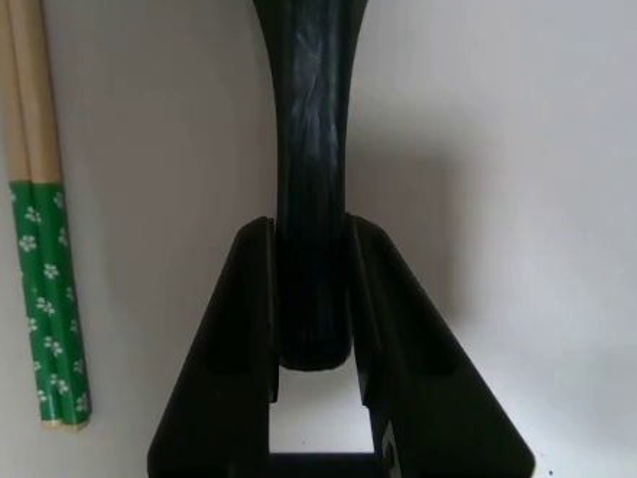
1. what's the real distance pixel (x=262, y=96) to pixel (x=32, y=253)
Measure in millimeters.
93
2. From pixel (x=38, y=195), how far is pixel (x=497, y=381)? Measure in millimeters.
163
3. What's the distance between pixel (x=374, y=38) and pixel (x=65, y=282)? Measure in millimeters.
128
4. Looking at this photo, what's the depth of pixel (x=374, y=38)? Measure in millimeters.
141
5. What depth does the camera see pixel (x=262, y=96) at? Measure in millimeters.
155
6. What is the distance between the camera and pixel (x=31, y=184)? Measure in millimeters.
148
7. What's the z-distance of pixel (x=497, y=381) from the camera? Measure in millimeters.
160
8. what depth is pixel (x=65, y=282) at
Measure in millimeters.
155
